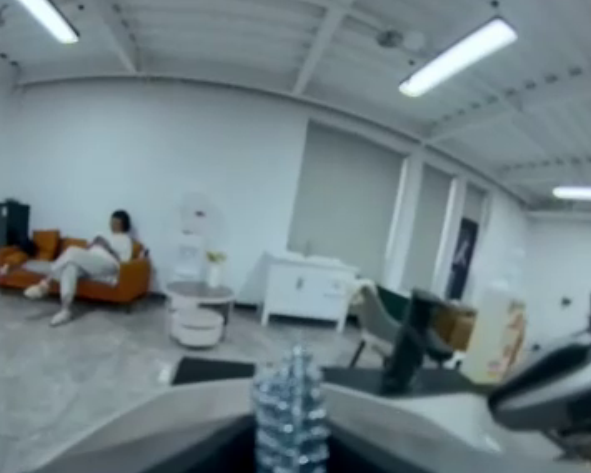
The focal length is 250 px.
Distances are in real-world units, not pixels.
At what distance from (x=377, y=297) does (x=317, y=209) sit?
2.002 m

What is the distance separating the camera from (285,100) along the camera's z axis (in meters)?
3.084

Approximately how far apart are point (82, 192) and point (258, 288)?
251.6 centimetres

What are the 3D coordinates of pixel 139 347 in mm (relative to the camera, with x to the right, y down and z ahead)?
(-1196, 797, 1562)

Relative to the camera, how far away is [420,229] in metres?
3.646

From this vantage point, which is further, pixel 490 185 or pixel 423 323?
pixel 490 185

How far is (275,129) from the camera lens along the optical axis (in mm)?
3064

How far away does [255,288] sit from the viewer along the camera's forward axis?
3.025 metres

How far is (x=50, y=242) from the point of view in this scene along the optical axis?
2.241m

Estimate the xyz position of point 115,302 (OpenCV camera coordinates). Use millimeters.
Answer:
(-1979, 645, 2298)

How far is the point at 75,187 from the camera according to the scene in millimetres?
2483

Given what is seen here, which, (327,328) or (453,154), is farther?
(453,154)

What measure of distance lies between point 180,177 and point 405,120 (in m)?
2.986

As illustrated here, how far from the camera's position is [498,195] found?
3.865 metres

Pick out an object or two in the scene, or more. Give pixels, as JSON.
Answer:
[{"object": "scrubber", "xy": [292, 440]}]

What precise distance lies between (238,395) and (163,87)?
357.1cm

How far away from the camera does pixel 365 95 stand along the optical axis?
118.58 inches

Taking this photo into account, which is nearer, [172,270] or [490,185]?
[172,270]
